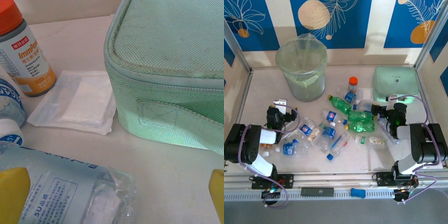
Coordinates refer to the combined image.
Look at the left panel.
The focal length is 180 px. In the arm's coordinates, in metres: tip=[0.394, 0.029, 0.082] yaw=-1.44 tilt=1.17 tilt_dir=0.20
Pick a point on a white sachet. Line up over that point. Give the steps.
White sachet: at (78, 101)
Where the gripper would land: (128, 197)
Offset right in the picture ≈ -0.062 m
Offset up in the picture ≈ 0.122 m
Picture right, in the arm's axes = (cos(yaw), sin(yaw)) = (cos(-1.44), sin(-1.44)) = (0.130, -0.991)
Picture up, in the arm's axes = (-sin(yaw), cos(yaw)) = (0.991, 0.130)
Move = offset right * picture right + offset up * picture up = -0.062 * (0.130, -0.991) + 0.122 * (0.991, 0.130) = (0.113, 0.077) m
Target = tip + move = (0.394, 0.029) + (0.113, 0.077) = (0.507, 0.106) m
Length of the move = sqrt(0.113^2 + 0.077^2) = 0.137 m
Lined up already (within 0.02 m)? 0.137 >= 0.02, so no
